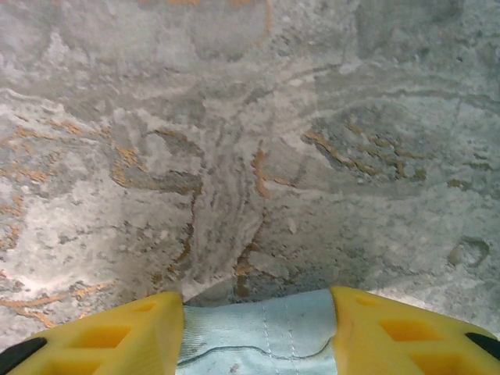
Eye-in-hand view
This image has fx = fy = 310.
fingertip distance (the cloth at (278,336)) = 12 millimeters.
